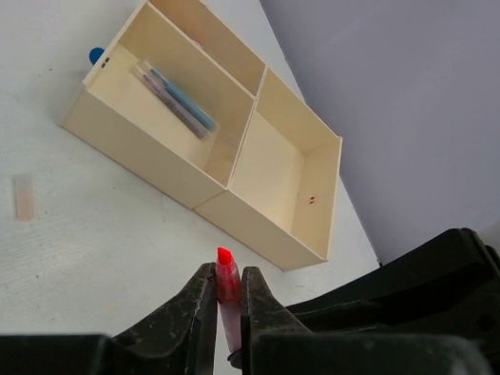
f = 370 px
Is the shallow beige three-compartment tray at [261, 178] right of the gripper or left of it? Reply in plain English. Right, I think.
If you want to line up with the blue pen at [174, 90], is it a left or a right move? Reply in plain English. I'd say left.
Suppose you drive the end effector forward by 20 centimetres. Would you still come up short of the shallow beige three-compartment tray at [261, 178]? Yes or no? Yes.
How far away from the fingertips is the pink pen at [227, 273] in cm? Reply in plain English. Around 1.8 centimetres to the pink pen at [227, 273].
Depth to the blue pen at [174, 90], please. (in cm) Reply in plain English. Somewhere near 46.4 centimetres.
